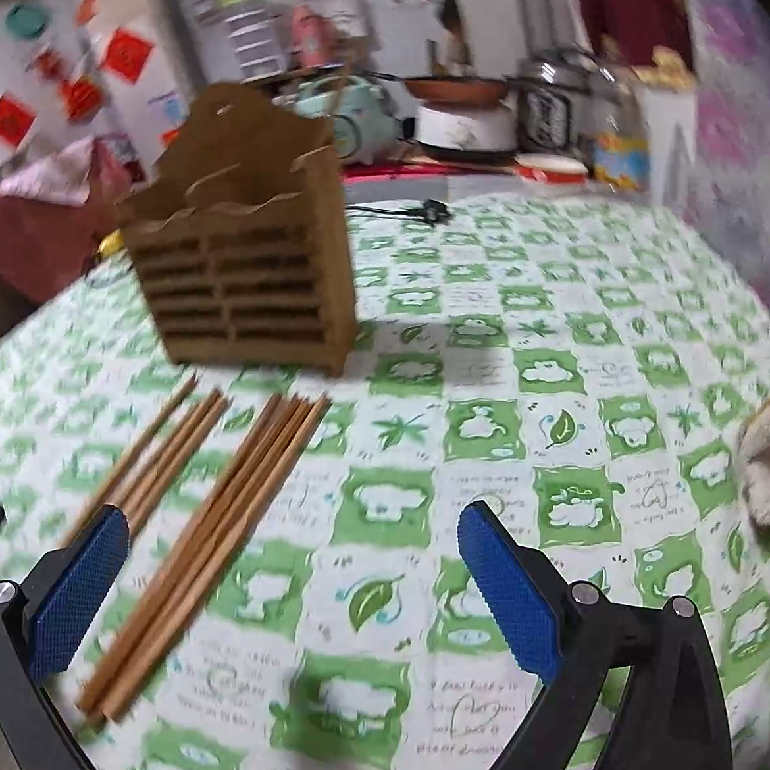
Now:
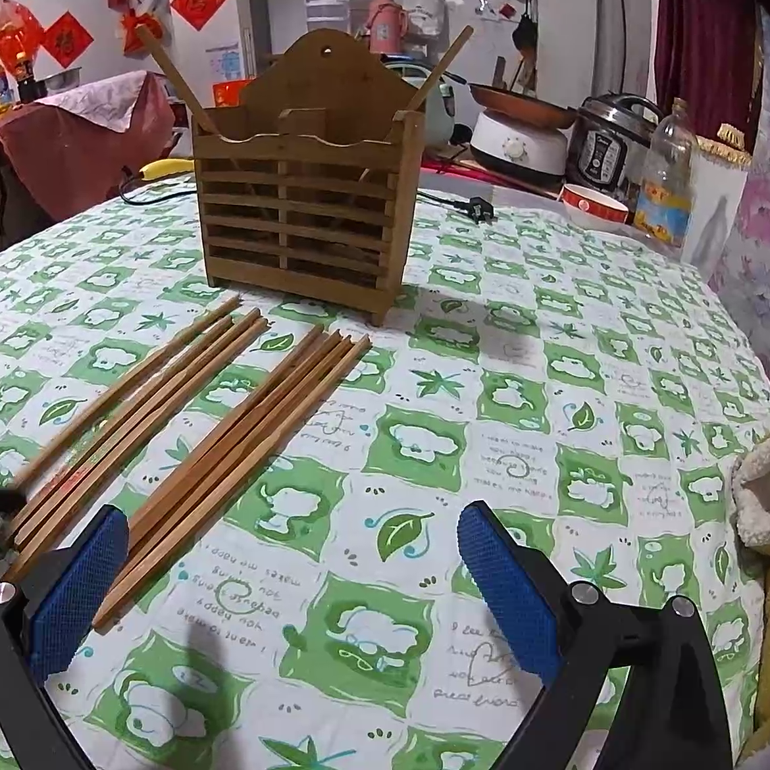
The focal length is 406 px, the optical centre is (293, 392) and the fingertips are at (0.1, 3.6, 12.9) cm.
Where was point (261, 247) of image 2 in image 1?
[208, 324]
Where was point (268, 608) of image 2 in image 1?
[253, 687]
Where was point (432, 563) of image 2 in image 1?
[405, 625]
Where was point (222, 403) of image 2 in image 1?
[193, 495]
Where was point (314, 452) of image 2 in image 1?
[283, 532]
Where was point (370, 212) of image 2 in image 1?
[297, 269]
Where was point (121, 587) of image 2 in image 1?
[129, 680]
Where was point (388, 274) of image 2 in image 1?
[334, 325]
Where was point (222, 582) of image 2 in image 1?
[211, 669]
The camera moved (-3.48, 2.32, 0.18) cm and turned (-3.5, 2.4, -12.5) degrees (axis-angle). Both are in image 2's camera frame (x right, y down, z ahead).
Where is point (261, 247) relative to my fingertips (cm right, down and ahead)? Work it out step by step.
Match in image 1: (208, 324)
Lens distortion: small
Corrected for the turn = (208, 324) rotated by (3.5, -2.4, 12.5) degrees = (209, 279)
Disparity in x = 209 - 261 = -52 px
Pixels from centre = 209 - 293 = -84 px
Depth = (focal length * move right - pixels from centre * move ahead) / disparity = (406 * (-3.48) - (-84) * 0.18) / (-52) = (-1412.88 - (-15.12)) / (-52) = -1397.76 / (-52) = 26.9 cm
Right of the camera ≈ -2.2 cm
Down from the camera ≈ -10.1 cm
From the fingertips = (right, down, depth) - fingertips = (-2.2, -10.1, 26.9) - (0.1, 3.6, 12.9) = (-2.3, -13.7, 14.0) cm
Would closing now pinch that exact spot? no
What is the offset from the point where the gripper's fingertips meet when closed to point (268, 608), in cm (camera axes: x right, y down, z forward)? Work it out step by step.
Match in image 1: (253, 687)
Lens distortion: too large to triangulate
Estimated depth ≈ 12.8 cm
Right of the camera ≈ -0.9 cm
Down from the camera ≈ 7.6 cm
From the fingertips = (right, down, depth) - fingertips = (-0.9, 7.6, 12.8) - (0.1, 3.6, 12.9) = (-1.0, 4.0, -0.1) cm
Would closing now pinch that exact spot? no
